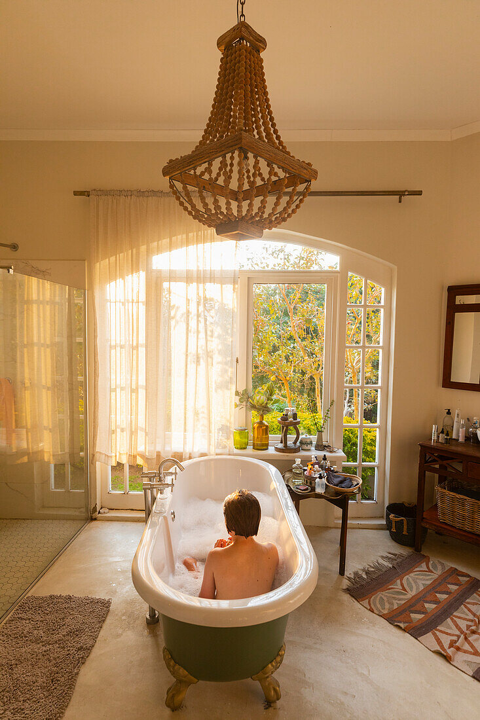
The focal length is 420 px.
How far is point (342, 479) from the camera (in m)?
2.752
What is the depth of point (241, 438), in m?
3.299
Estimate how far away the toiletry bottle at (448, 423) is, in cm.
310.7
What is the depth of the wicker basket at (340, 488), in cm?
266.2
